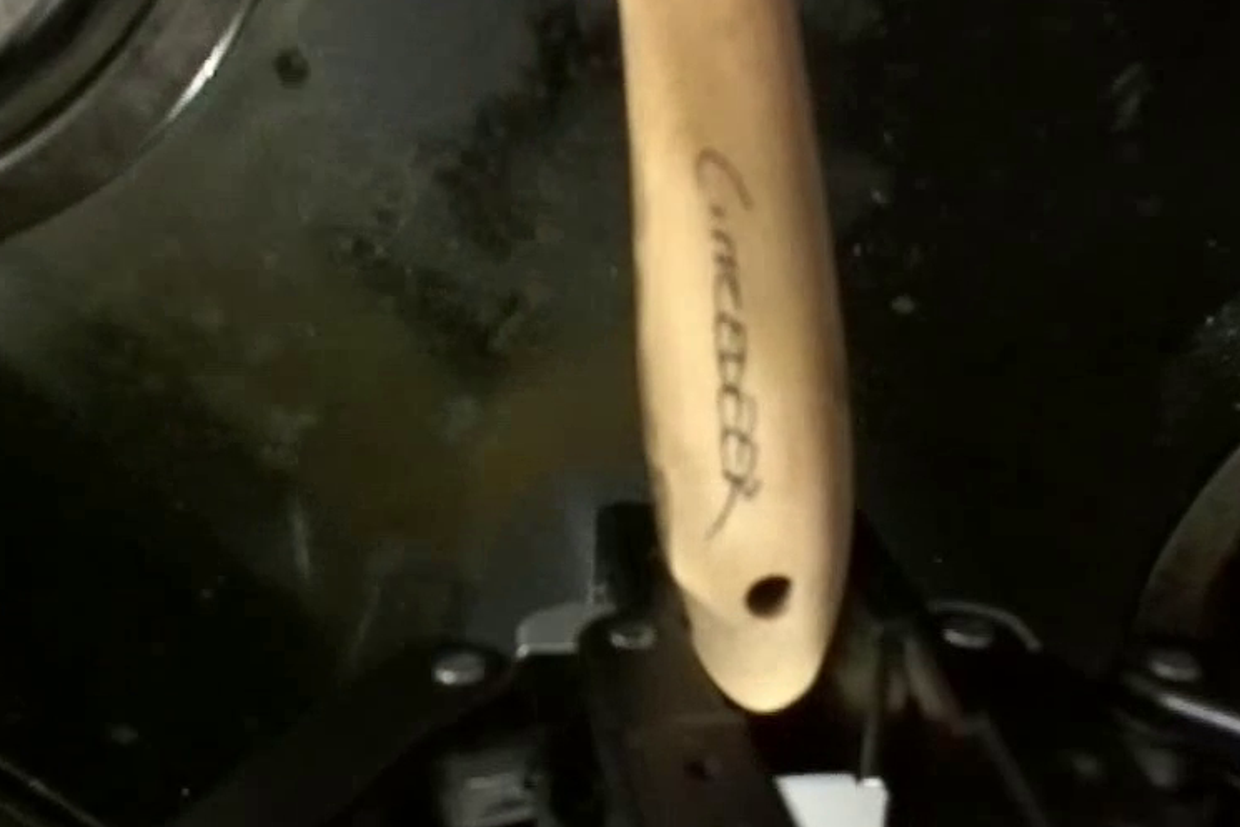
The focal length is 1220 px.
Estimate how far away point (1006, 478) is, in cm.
28.7
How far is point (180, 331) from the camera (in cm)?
25.9
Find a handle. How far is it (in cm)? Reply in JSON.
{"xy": [736, 275], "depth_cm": 13.3}
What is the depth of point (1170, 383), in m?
0.271
